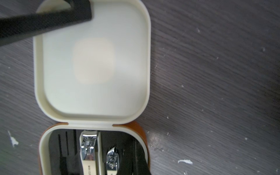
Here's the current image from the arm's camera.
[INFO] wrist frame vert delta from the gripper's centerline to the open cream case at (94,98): 40 millimeters up
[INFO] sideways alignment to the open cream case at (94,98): 40 millimeters to the left
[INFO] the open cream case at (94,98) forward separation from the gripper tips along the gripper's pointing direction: 14 millimeters
